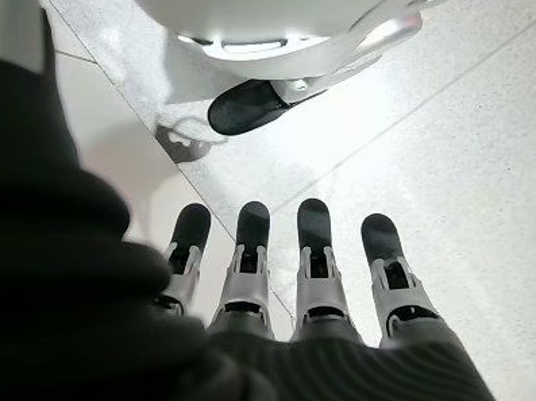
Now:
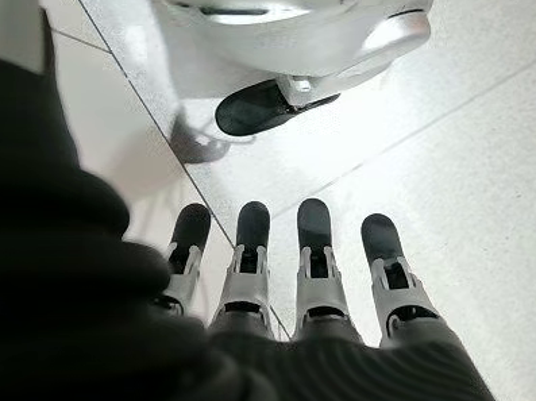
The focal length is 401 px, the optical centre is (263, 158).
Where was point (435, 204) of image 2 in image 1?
[430, 184]
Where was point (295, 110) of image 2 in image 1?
[287, 105]
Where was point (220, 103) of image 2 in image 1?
[211, 103]
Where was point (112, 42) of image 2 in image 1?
[94, 50]
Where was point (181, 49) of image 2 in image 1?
[165, 51]
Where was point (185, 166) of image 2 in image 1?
[180, 166]
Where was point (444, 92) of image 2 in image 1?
[430, 73]
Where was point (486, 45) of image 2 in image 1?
[467, 23]
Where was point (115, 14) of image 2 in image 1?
[94, 20]
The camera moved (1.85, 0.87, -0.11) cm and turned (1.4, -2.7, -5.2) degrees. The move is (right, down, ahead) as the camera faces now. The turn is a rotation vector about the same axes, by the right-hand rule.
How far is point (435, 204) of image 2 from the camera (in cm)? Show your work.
In image 1: (430, 184)
Lens distortion: small
With the camera's turn undone = (430, 184) rotated by (-1.4, 2.7, 5.2) degrees = (449, 211)
Parallax in x = 449 − 435 = 14 px
Pixels from centre = 449 − 263 = 186 px
Depth = (focal length × move right − pixels from centre × move ahead) / parallax = (401 × 1.85 − 186 × (-0.11)) / 14 = (741.85 − (-20.46)) / 14 = 762.31 / 14 = 54.5 cm
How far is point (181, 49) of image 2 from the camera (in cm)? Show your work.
In image 1: (165, 51)
Lens distortion: small
With the camera's turn undone = (165, 51) rotated by (-1.4, 2.7, 5.2) degrees = (195, 55)
Parallax in x = 195 − 181 = 14 px
Pixels from centre = 195 − 263 = -68 px
Depth = (focal length × move right − pixels from centre × move ahead) / parallax = (401 × 1.85 − (-68) × (-0.11)) / 14 = (741.85 − 7.48) / 14 = 734.37 / 14 = 52.5 cm
